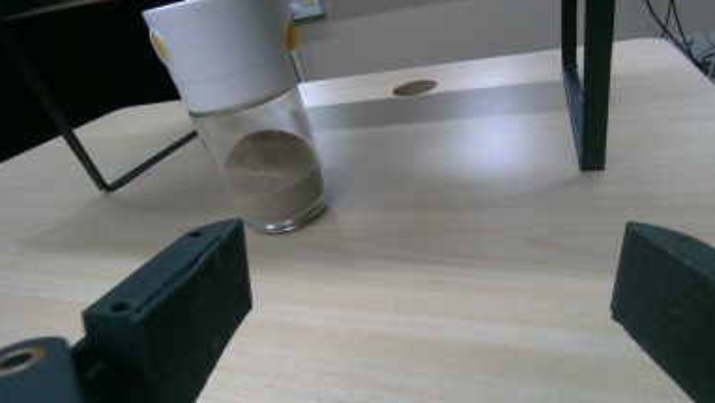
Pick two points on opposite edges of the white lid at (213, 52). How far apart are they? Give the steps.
Physical span ≈ 7.4 cm
Opposite edges: (167, 64), (285, 34)
Span in pixels = √((285 - 167)² + (64 - 34)²) = 122 px
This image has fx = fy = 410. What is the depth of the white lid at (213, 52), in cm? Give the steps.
Distance = focal length · physical span / span in pixels = 410 · 7.4 / 122 = 24.9 cm
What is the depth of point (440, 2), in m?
1.350
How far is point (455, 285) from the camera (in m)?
0.235
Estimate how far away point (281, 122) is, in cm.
28.1
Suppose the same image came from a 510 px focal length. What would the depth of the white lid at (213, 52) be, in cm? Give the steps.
Distance = focal length · physical span / span in pixels = 510 · 7.4 / 122 = 30.9 cm
